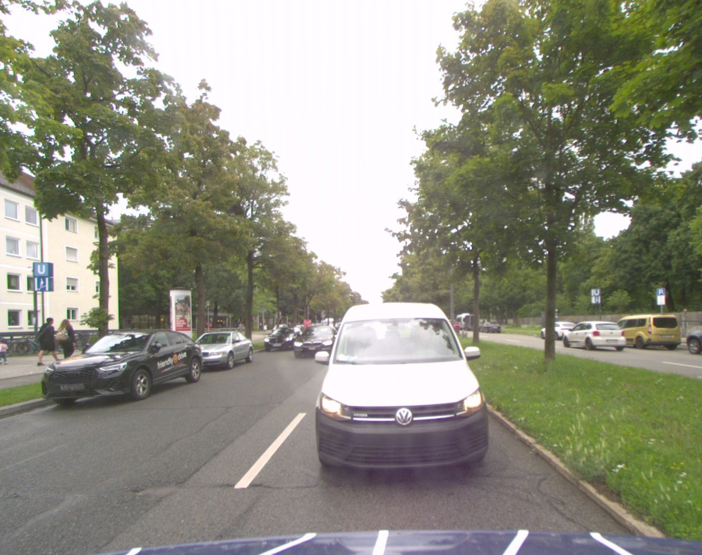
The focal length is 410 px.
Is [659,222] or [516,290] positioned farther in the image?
[516,290]

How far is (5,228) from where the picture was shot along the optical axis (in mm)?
35715

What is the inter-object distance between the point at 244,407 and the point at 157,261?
11.0 meters

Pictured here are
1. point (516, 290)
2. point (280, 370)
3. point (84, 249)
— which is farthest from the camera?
point (516, 290)

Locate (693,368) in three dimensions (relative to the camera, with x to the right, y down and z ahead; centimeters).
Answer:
(1096, 288, 1203)

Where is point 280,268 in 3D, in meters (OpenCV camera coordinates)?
(-4.09, -0.40, 25.60)

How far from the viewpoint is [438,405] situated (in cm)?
372

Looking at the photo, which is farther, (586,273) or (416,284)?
(586,273)

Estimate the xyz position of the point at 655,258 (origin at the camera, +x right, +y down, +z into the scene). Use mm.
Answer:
(40092, -2497, 51518)

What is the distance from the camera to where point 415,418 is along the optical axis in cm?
355

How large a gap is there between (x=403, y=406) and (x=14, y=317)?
4641cm

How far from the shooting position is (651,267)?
51.5m

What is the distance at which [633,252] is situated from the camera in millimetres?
53039

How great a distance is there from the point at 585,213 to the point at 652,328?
42.7 ft

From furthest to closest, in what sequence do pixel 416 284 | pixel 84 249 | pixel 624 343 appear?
1. pixel 84 249
2. pixel 416 284
3. pixel 624 343

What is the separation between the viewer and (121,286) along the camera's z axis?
5461 centimetres

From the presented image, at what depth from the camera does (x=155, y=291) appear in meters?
56.2

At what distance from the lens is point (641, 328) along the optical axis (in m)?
20.2

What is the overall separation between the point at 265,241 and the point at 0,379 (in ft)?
46.0

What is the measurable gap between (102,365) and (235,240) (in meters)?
11.8

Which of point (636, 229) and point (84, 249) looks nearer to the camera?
point (84, 249)

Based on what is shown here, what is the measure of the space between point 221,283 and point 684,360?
168 feet

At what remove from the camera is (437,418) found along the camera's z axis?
140 inches
